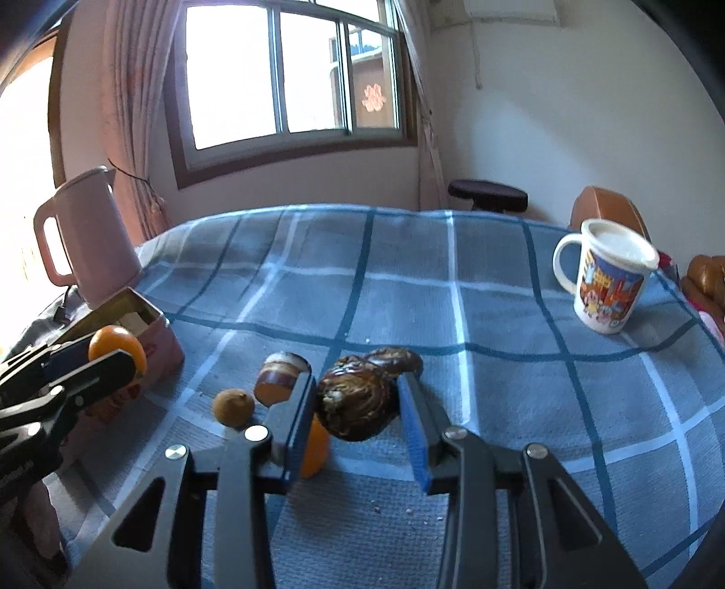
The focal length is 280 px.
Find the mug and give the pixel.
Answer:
(607, 280)

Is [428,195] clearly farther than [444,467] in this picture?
Yes

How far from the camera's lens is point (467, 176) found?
214.9cm

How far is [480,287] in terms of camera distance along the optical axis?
28.2 cm

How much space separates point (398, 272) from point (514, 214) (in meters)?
2.059

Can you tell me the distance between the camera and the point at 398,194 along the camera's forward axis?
208.2 cm

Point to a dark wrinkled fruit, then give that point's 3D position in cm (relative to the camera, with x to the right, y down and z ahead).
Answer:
(356, 403), at (0.1, 3.8, 10.9)

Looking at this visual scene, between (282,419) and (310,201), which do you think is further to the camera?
(310,201)

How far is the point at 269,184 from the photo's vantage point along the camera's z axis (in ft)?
4.166

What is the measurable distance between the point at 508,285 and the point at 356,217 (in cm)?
20.8

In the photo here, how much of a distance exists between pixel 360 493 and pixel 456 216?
322 millimetres

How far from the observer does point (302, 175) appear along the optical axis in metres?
1.398

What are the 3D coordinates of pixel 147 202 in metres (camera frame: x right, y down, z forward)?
(-0.787, -0.410, 0.778)

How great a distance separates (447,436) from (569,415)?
15.1 centimetres

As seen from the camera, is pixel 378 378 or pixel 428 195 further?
pixel 428 195

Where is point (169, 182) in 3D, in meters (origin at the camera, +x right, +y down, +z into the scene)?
(-0.775, -0.536, 0.882)

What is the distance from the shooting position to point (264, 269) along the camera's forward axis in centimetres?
33.2

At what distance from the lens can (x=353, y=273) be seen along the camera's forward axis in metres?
0.311

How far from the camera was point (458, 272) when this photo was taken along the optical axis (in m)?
0.297

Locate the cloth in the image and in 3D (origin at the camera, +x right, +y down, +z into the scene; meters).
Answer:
(497, 317), at (0.138, 0.007, 0.242)
